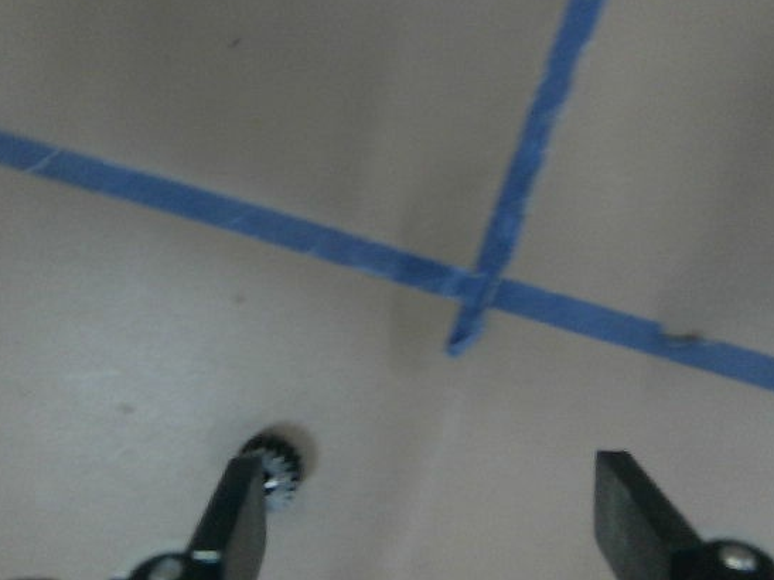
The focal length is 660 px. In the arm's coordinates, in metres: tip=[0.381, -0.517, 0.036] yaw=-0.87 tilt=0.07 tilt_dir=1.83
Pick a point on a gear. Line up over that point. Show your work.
Gear: pixel (276, 464)
Going straight down, the gripper lands at: (425, 414)
Gap right in the picture ≈ -0.047 m
Gap up in the picture ≈ -0.015 m
Picture right, in the arm's axes = (cos(yaw), sin(yaw)) = (cos(-0.87), sin(-0.87)) = (0.645, -0.764)
Picture up, in the arm's axes = (-sin(yaw), cos(yaw)) = (0.764, 0.645)
Move = gap right * picture right + gap up * picture up = -0.047 * (0.645, -0.764) + (-0.015) * (0.764, 0.645) = (-0.042, 0.026) m
Target = tip + move = (0.381, -0.517) + (-0.042, 0.026) = (0.339, -0.491) m
Distance to move = sqrt((-0.042)^2 + 0.026^2) = 0.049 m
Lined up before moving (within 0.02 m)? 0.049 >= 0.02, so no
